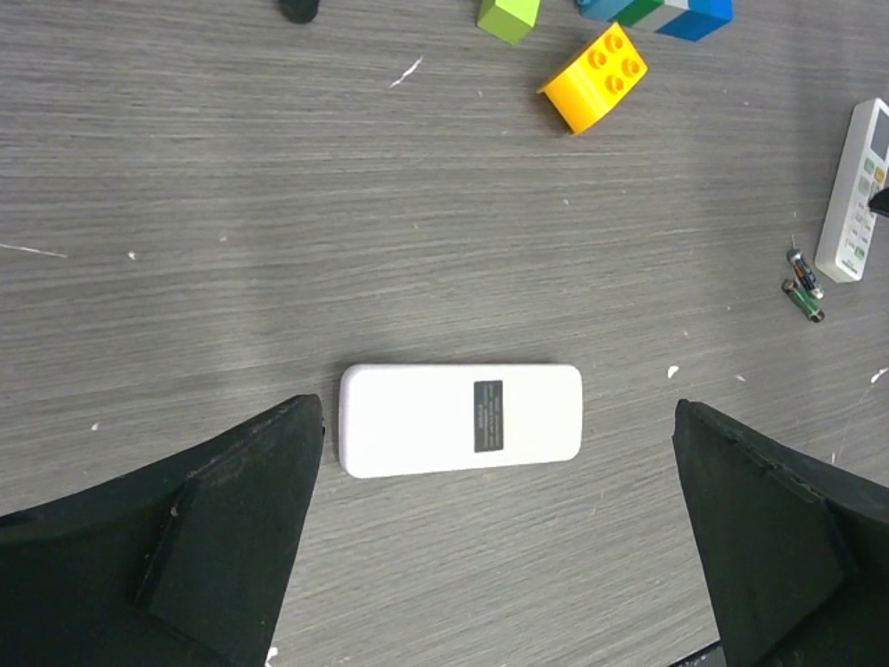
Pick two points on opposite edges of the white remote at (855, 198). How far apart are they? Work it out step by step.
Actual span: about 15.4 cm
Opposite edges: (835, 281), (880, 99)
Apparent span = sqrt((880 - 835)^2 + (281 - 99)^2) = 187 px
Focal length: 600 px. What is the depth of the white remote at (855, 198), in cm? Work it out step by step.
Distance from the camera = focal length * actual span / apparent span = 600 * 15.4 / 187 = 49.4 cm
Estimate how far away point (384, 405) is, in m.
0.29
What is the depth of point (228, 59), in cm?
27.2
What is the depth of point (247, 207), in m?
0.28
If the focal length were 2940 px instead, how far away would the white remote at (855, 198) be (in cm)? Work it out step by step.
Distance from the camera = focal length * actual span / apparent span = 2940 * 15.4 / 187 = 242.1 cm
